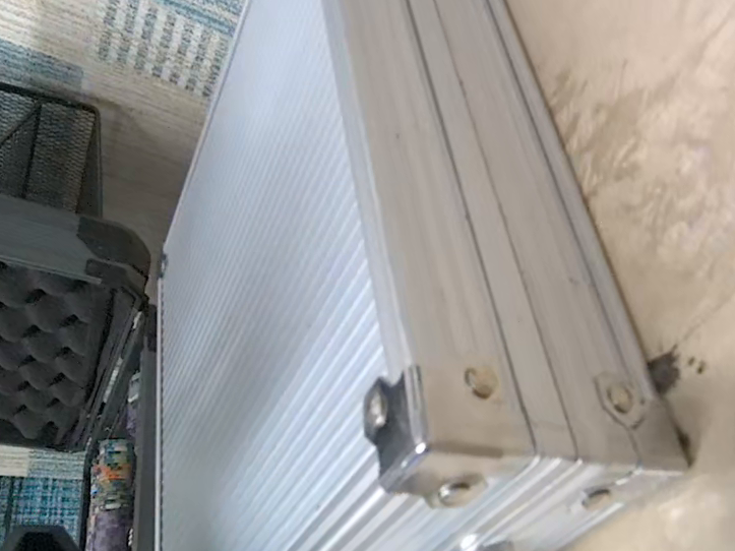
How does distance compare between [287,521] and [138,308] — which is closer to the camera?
[287,521]

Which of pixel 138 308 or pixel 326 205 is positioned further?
pixel 138 308

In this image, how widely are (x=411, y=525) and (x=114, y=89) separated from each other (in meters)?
0.568

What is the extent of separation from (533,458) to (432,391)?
2.2 centimetres

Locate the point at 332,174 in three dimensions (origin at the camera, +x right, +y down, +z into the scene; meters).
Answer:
(-0.007, -0.022, 0.172)

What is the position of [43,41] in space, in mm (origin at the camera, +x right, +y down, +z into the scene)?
(-253, -167, 596)

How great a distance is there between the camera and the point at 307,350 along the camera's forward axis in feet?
0.571

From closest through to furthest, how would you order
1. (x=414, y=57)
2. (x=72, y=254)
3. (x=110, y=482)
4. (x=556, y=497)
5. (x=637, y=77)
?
(x=556, y=497) < (x=637, y=77) < (x=414, y=57) < (x=72, y=254) < (x=110, y=482)

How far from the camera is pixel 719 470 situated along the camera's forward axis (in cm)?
12.8

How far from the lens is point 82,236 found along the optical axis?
1.554ft

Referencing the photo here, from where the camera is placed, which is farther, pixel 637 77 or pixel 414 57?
pixel 414 57

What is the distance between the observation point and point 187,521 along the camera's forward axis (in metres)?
0.255

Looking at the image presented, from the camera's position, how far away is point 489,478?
12.9cm

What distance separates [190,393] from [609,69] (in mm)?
187

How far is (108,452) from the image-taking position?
0.629 meters

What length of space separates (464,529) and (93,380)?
1.679ft

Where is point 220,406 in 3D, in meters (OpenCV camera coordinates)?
(-0.049, 0.043, 0.235)

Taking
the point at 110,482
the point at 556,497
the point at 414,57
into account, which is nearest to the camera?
the point at 556,497

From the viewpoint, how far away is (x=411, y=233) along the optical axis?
5.88 inches

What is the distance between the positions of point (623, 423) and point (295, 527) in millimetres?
84

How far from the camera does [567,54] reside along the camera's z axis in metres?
0.197

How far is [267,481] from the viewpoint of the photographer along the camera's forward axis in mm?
190
